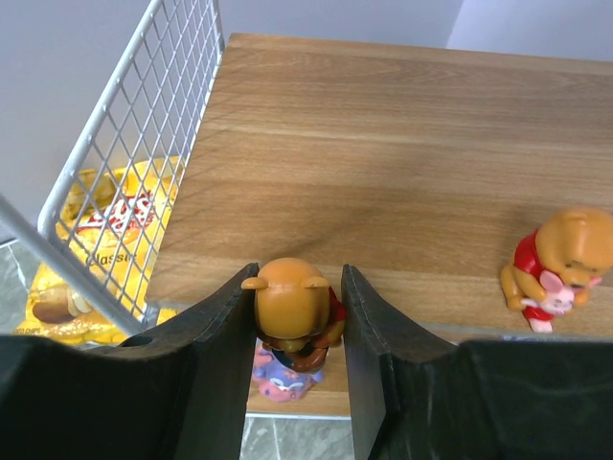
In the real scene, the point at (x=190, y=429) and the point at (x=209, y=25) are separated by 23 cm, point to point.
The depth of the point at (x=456, y=118) is 21 cm.
The distance from the camera to the point at (x=38, y=73) is 33 cm.
